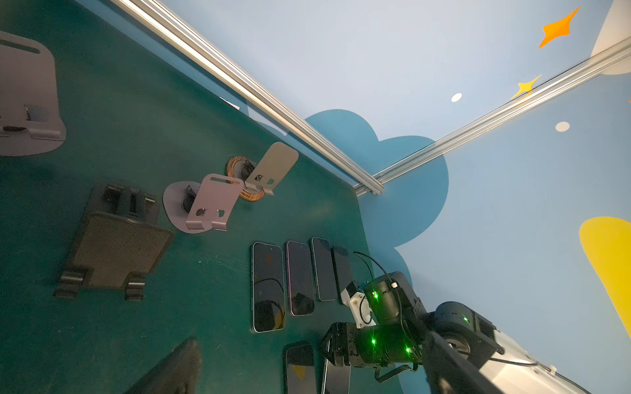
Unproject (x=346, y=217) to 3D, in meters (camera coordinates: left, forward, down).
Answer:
(-0.122, 0.753, 0.001)

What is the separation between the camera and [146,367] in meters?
0.248

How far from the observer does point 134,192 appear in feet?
0.879

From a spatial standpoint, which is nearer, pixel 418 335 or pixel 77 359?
pixel 77 359

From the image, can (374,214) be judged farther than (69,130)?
Yes

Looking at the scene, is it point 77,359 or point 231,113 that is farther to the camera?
point 231,113

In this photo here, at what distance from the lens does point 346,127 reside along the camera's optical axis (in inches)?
24.42

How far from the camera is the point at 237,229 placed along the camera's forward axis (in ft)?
1.319

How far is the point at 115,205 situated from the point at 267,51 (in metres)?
0.357

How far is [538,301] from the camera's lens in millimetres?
538

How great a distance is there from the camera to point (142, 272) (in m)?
0.238

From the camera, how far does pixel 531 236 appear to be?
0.569 m

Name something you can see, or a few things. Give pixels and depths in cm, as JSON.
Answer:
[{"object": "black stand", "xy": [116, 245], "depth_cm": 20.5}]

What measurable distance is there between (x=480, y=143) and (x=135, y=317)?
89.8 cm

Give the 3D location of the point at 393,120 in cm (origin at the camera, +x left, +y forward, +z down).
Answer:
(-23.5, 62.5, -25.6)

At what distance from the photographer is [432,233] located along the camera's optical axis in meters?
0.707

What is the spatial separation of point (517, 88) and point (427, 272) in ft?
1.744

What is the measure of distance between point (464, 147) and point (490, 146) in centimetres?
6.4
